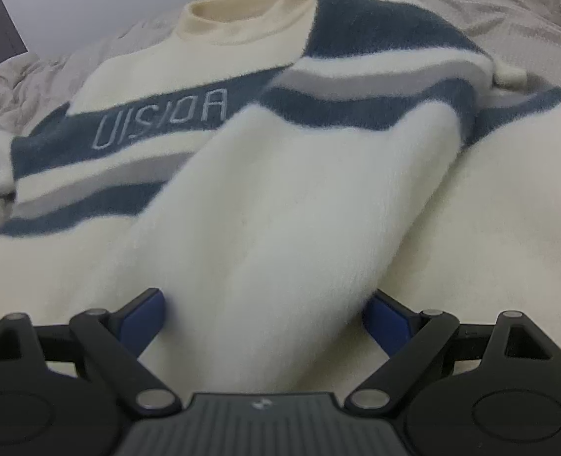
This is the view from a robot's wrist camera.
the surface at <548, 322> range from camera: 12cm
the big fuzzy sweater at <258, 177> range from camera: 20cm
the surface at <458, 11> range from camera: 35cm
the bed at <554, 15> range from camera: 32cm
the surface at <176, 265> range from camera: 16cm
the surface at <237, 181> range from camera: 20cm
